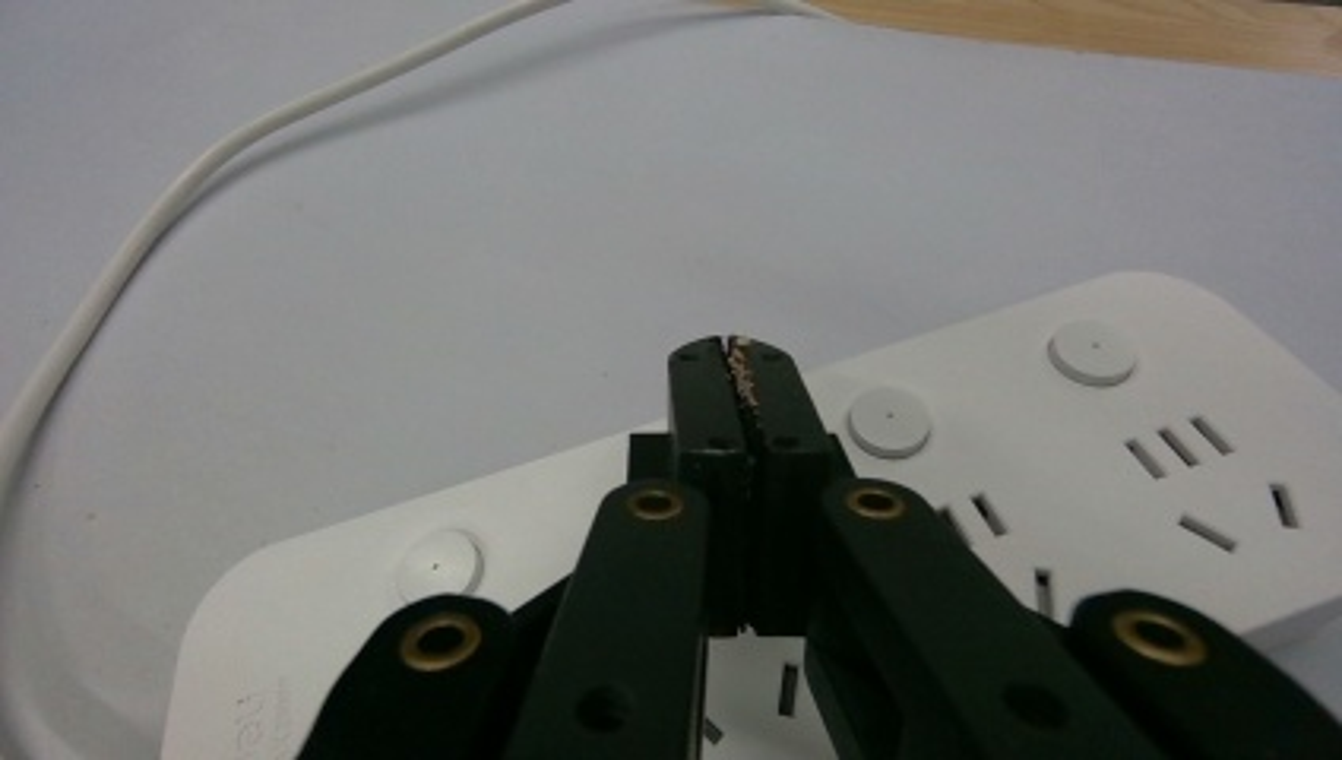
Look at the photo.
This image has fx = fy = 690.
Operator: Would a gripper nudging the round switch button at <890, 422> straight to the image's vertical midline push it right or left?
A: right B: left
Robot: B
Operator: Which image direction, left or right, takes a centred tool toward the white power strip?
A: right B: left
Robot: A
